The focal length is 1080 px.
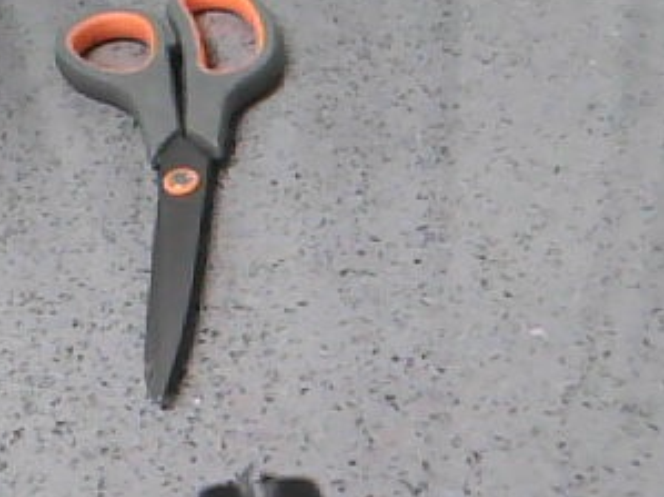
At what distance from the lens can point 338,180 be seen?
1.097ft

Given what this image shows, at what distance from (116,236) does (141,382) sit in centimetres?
6.0

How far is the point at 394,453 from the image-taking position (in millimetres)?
255

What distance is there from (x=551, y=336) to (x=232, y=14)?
196 mm

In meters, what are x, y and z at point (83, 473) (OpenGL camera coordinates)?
(-0.059, -0.054, -0.255)

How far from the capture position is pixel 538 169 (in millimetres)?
332

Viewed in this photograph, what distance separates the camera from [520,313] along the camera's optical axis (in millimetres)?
287

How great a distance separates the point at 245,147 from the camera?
350 millimetres

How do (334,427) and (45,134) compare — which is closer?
(334,427)

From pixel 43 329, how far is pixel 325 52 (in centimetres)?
15.5

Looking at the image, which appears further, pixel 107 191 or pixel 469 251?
pixel 107 191

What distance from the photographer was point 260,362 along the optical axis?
279mm

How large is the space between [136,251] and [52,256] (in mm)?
25

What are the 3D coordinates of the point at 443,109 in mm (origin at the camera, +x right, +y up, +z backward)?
(36, 45, -359)

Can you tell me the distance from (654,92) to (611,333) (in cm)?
11.0

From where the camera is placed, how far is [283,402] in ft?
0.88

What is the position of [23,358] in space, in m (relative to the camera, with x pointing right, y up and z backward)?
(-0.082, -0.029, -0.284)

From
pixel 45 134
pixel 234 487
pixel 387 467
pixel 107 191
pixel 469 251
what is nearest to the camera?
pixel 234 487

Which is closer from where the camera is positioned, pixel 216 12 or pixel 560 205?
pixel 560 205

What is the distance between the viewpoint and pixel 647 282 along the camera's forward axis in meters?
0.29

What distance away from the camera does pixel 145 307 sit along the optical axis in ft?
0.97

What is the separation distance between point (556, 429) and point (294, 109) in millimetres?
152

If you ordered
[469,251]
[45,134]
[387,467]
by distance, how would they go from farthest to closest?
[45,134] > [469,251] > [387,467]
